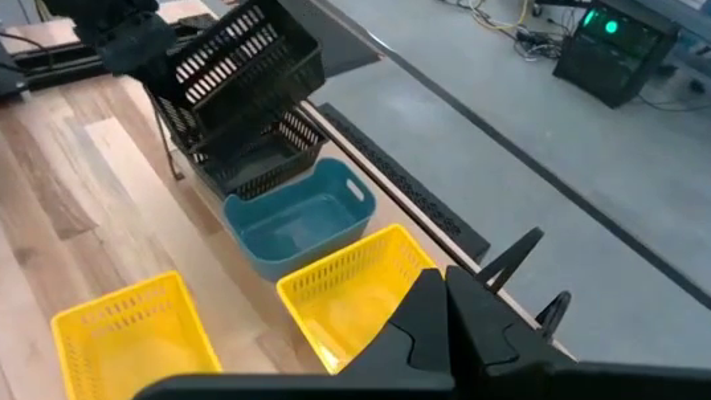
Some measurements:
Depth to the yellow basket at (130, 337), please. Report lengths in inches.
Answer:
Maybe 17.7 in.
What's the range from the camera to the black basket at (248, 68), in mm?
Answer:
About 443 mm.
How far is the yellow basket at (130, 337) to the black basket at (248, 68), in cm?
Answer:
Roughly 30.9 cm.
